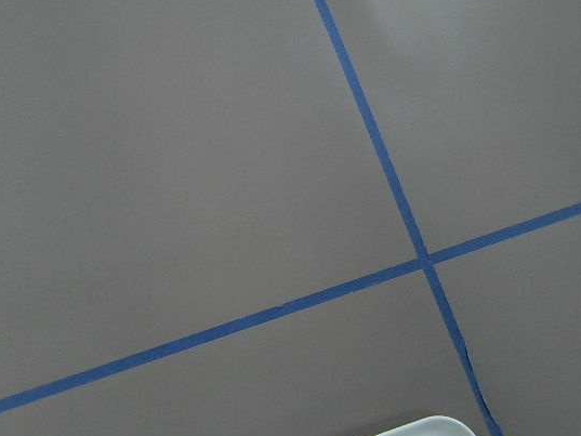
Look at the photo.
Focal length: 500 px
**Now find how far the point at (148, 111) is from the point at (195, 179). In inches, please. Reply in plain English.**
The estimated distance from the point at (148, 111) to the point at (195, 179) is 3.1 in.

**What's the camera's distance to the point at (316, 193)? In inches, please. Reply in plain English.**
The distance from the camera to the point at (316, 193) comes out to 17.8 in.

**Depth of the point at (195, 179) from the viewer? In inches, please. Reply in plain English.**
The z-distance from the camera to the point at (195, 179) is 17.9 in.

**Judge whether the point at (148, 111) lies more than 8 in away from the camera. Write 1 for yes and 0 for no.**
1

